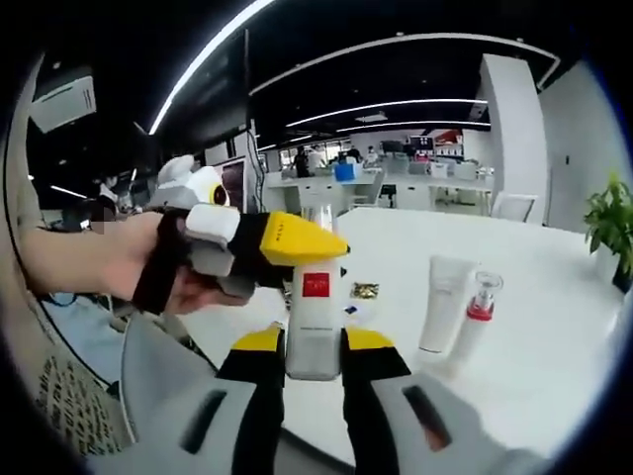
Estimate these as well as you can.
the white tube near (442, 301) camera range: 22.2 centimeters
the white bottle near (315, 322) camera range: 10.0 centimeters
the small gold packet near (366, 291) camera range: 48.6 centimeters
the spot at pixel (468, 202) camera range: 354.3 centimeters
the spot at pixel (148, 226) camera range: 12.1 centimeters
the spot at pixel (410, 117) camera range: 455.4 centimeters
